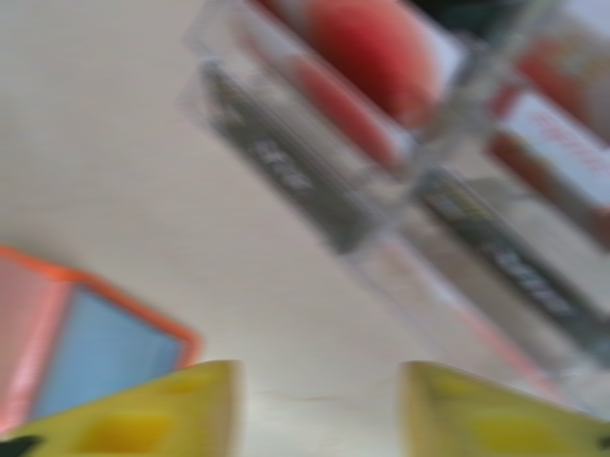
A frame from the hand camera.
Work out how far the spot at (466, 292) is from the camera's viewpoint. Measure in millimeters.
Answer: ~203 millimeters.
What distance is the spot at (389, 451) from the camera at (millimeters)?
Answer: ~216 millimeters.
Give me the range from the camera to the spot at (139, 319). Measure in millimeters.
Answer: ~249 millimeters.
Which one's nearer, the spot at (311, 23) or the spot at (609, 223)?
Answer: The spot at (609, 223).
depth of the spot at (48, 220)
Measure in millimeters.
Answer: ~269 millimeters.
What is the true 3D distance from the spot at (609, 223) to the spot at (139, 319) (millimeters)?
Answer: ~209 millimeters.
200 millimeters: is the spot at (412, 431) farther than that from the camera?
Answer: No.
